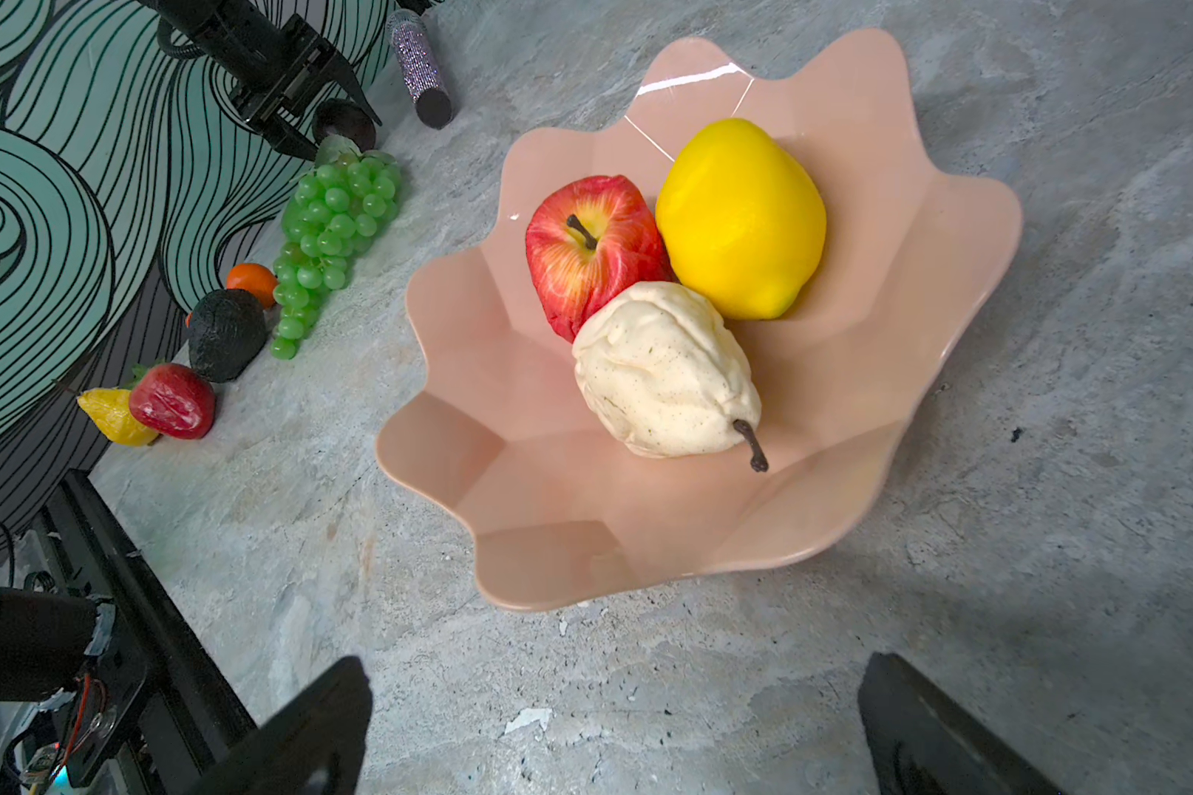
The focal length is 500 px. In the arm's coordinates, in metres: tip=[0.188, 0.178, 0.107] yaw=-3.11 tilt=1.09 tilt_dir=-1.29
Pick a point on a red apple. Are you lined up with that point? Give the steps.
Red apple: at (596, 249)
Going straight down, the gripper lands at: (737, 704)
Offset right in the picture ≈ -0.021 m
Offset up in the picture ≈ 0.155 m
Picture right, in the arm's axes = (cos(yaw), sin(yaw)) = (cos(-3.11), sin(-3.11)) = (-1.000, -0.032)
Picture up, in the arm's axes = (-sin(yaw), cos(yaw)) = (0.032, -1.000)
Move = offset right × picture right + offset up × picture up = -0.021 × (-1.000, -0.032) + 0.155 × (0.032, -1.000) = (0.026, -0.154) m
Goal = tip + move = (0.188, 0.178) + (0.026, -0.154) = (0.214, 0.024) m
Distance to move = √(0.026² + (-0.154)²) = 0.156 m
Lined up (within 0.02 m)? 0.156 ≥ 0.02, so no
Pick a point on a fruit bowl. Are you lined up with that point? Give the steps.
Fruit bowl: at (586, 520)
Going straight down, the gripper lands at: (737, 704)
Offset right in the picture ≈ -0.042 m
Offset up in the picture ≈ 0.058 m
Picture right, in the arm's axes = (cos(yaw), sin(yaw)) = (cos(-3.11), sin(-3.11)) = (-1.000, -0.032)
Picture up, in the arm's axes = (-sin(yaw), cos(yaw)) = (0.032, -1.000)
Move = offset right × picture right + offset up × picture up = -0.042 × (-1.000, -0.032) + 0.058 × (0.032, -1.000) = (0.044, -0.057) m
Goal = tip + move = (0.188, 0.178) + (0.044, -0.057) = (0.232, 0.121) m
Distance to move = √(0.044² + (-0.057)²) = 0.072 m
Lined up (within 0.02 m)? 0.072 ≥ 0.02, so no
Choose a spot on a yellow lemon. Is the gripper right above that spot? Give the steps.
Yellow lemon: at (738, 199)
Going straight down, the gripper lands at: (737, 704)
Offset right in the picture ≈ 0.039 m
Offset up in the picture ≈ 0.151 m
Picture right, in the arm's axes = (cos(yaw), sin(yaw)) = (cos(-3.11), sin(-3.11)) = (-1.000, -0.032)
Picture up, in the arm's axes = (-sin(yaw), cos(yaw)) = (0.032, -1.000)
Move = offset right × picture right + offset up × picture up = 0.039 × (-1.000, -0.032) + 0.151 × (0.032, -1.000) = (-0.034, -0.152) m
Goal = tip + move = (0.188, 0.178) + (-0.034, -0.152) = (0.154, 0.026) m
Distance to move = √((-0.034)² + (-0.152)²) = 0.156 m
Lined up (within 0.02 m)? 0.156 ≥ 0.02, so no
